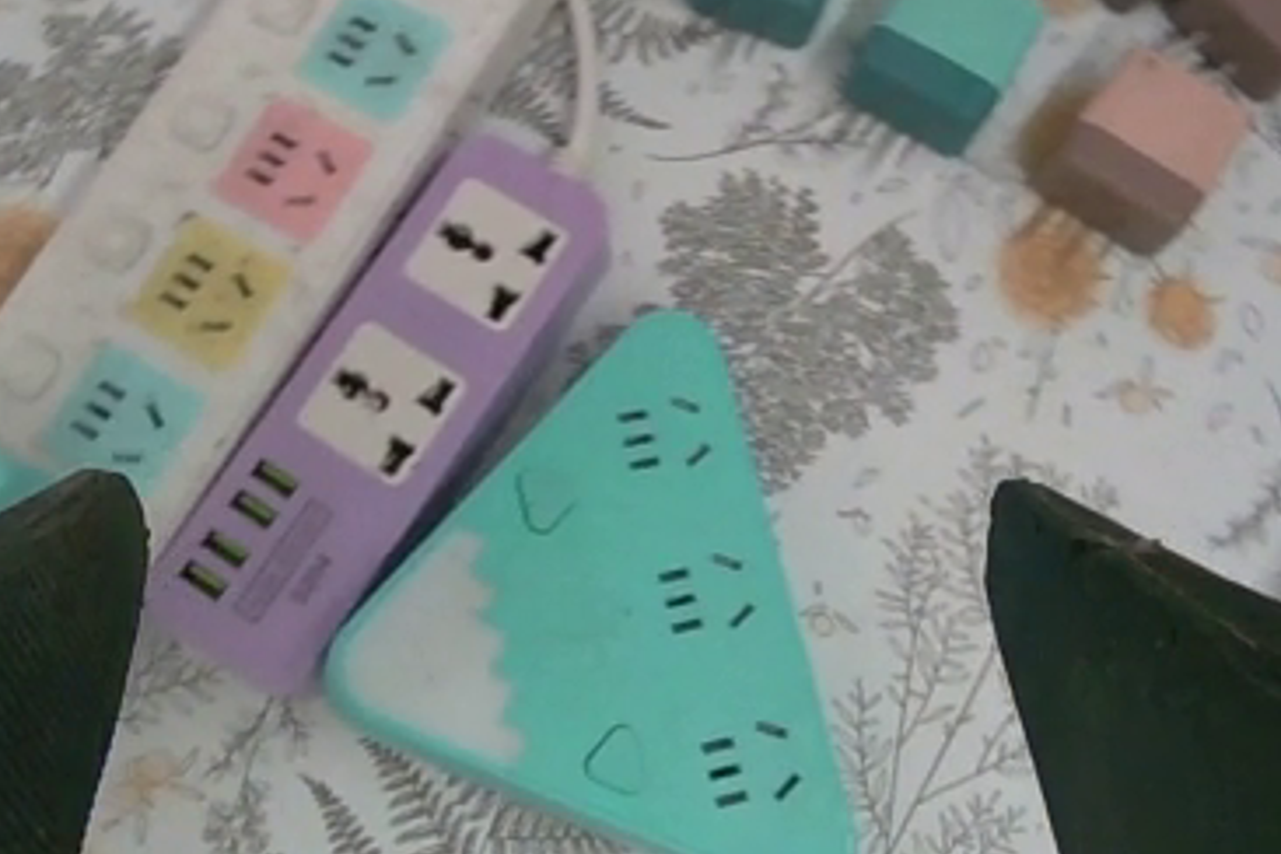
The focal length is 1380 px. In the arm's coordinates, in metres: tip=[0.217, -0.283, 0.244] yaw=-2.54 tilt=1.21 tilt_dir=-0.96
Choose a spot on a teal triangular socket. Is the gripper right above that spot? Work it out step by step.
Teal triangular socket: pixel (586, 645)
Where the gripper would land: (593, 676)
Offset right in the picture: about -0.001 m
Offset up in the picture: about 0.007 m
Picture right, in the arm's axes = (cos(yaw), sin(yaw)) = (cos(-2.54), sin(-2.54)) = (-0.824, -0.566)
Picture up, in the arm's axes = (-sin(yaw), cos(yaw)) = (0.566, -0.824)
Move = offset right * picture right + offset up * picture up = -0.001 * (-0.824, -0.566) + 0.007 * (0.566, -0.824) = (0.005, -0.005) m
Target = tip + move = (0.217, -0.283) + (0.005, -0.005) = (0.222, -0.288) m
Distance to move = sqrt(0.005^2 + (-0.005)^2) = 0.007 m
Lined up (within 0.02 m)? 0.007 < 0.02, so yes
